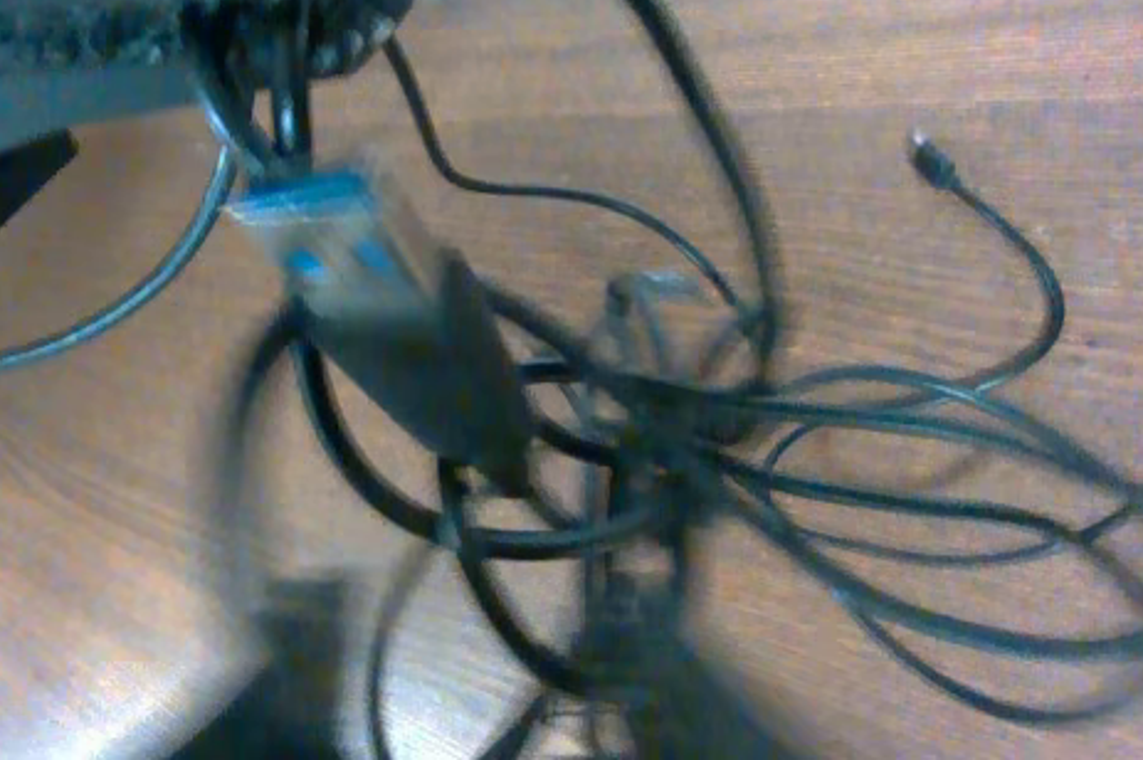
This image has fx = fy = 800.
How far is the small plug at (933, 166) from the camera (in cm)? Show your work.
Actual size ≈ 2.5 cm
Edges: (909, 141), (954, 187)
Size in the image = √((954 − 909)² + (187 − 141)²) = 64 px
Distance = focal length × actual size ÷ size in the image = 800 × 2.5 ÷ 64 = 31.2 cm
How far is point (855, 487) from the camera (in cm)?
27.5
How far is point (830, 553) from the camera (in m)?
0.27
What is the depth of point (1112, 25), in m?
0.28
